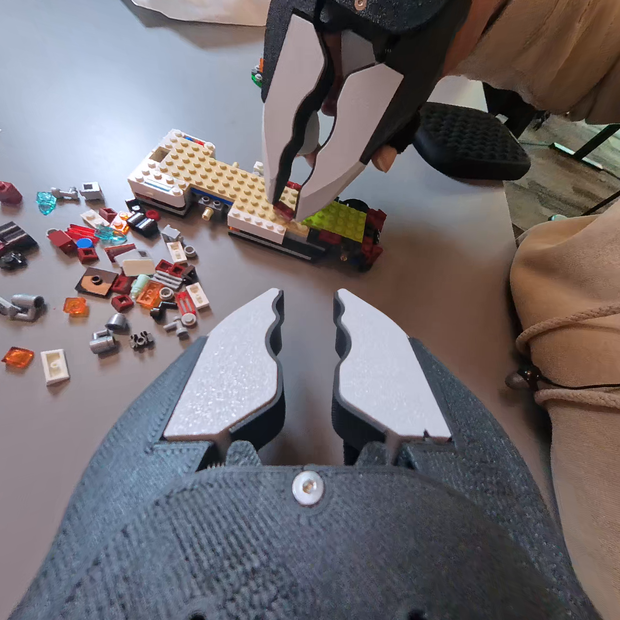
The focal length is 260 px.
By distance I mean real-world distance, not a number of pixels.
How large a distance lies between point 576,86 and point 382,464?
32.2cm

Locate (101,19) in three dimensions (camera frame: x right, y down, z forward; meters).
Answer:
(-0.214, -0.298, 0.267)

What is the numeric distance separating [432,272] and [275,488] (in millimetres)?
229

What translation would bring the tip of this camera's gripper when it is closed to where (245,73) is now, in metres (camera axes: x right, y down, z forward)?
(-0.072, -0.259, 0.150)

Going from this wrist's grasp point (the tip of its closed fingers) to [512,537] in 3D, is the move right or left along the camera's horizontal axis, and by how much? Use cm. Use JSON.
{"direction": "right", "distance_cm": 3.7}

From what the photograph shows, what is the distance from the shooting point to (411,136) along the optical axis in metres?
0.16

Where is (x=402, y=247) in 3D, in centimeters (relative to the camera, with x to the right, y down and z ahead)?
(8.5, -5.7, 23.8)

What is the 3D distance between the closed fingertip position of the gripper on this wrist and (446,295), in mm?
145

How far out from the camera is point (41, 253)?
153mm

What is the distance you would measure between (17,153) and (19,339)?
0.14 metres

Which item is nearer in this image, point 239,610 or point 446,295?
point 239,610

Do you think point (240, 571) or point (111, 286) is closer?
point (240, 571)

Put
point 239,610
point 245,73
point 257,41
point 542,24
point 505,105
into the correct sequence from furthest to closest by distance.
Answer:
point 505,105
point 257,41
point 245,73
point 542,24
point 239,610

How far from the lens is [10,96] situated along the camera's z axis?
7.69 inches

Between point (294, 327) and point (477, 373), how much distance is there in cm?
14.5

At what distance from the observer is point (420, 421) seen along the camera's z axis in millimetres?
67

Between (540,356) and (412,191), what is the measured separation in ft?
0.64

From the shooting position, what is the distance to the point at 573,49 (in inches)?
7.27

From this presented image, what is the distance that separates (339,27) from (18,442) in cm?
25.2

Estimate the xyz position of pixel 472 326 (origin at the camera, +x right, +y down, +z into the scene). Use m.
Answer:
(0.136, 0.014, 0.218)

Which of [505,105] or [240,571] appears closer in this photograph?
[240,571]

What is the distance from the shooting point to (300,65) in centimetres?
14.0

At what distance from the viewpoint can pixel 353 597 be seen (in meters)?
0.04

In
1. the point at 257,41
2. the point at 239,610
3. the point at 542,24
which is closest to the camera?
the point at 239,610

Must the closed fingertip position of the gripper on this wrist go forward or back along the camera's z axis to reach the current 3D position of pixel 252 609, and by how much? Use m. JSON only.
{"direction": "back", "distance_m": 0.107}

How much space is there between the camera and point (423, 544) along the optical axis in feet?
0.14

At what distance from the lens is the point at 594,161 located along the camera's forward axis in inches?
101.95
